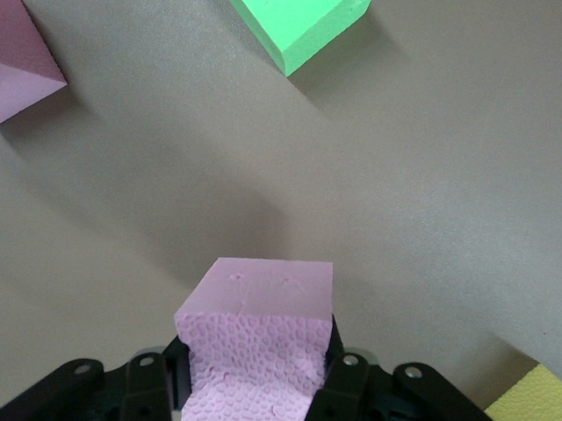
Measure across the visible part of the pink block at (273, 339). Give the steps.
Actual size ≈ 5.6 cm
Edges: (181, 339), (328, 339)
Size in pixels = 328 − 181 = 147 px
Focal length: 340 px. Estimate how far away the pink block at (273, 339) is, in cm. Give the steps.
Distance from the camera = focal length × actual size / size in pixels = 340 × 5.6 / 147 = 13.0 cm
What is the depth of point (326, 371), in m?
0.125
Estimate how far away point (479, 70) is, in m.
0.205
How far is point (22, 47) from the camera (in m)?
0.196
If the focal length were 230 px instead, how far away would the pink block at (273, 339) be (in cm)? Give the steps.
Distance from the camera = focal length × actual size / size in pixels = 230 × 5.6 / 147 = 8.8 cm
